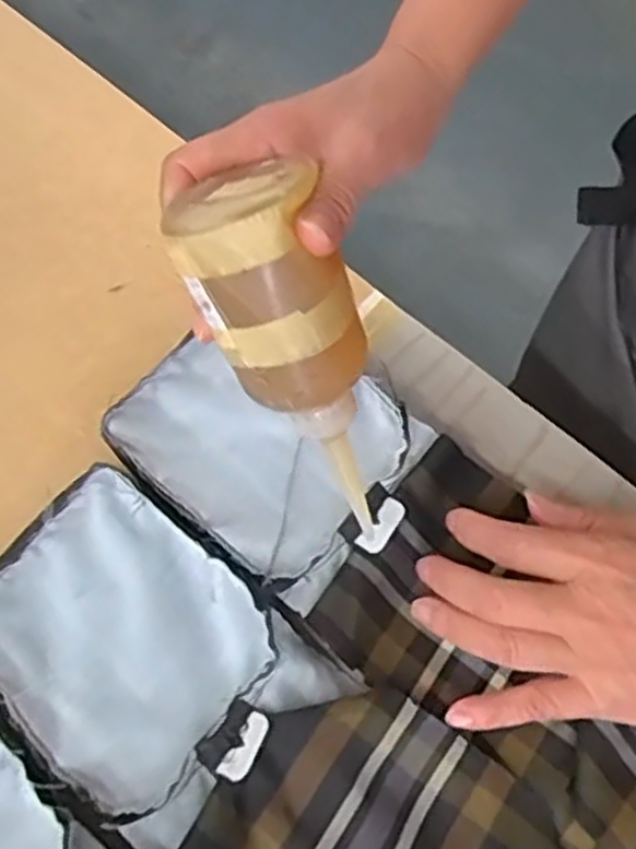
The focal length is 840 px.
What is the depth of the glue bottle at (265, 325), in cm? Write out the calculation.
Endpoints: (263, 161), (369, 537)
Real size ≈ 16.1 cm
Size in pixels = sqrt((369 - 263)^2 + (537 - 161)^2) = 391 px
Distance = focal length * real size / size in pixels = 840 * 16.1 / 391 = 34.6 cm
